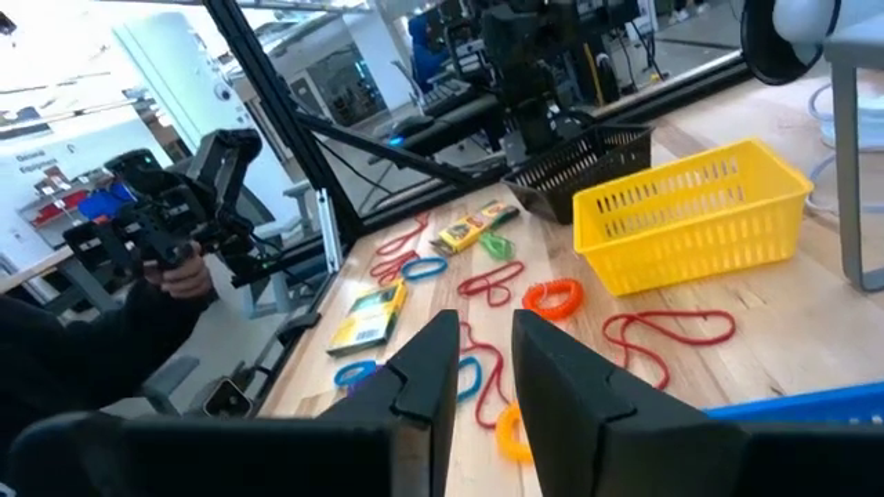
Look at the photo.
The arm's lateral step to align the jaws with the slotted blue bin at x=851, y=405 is 143 mm right.
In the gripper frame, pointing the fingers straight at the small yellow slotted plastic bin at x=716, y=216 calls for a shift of 173 mm right and 28 mm down.
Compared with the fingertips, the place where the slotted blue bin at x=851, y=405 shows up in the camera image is lower.
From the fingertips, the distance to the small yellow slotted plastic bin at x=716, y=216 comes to 261 mm.
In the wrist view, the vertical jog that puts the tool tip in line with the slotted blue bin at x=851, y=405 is 58 mm down.
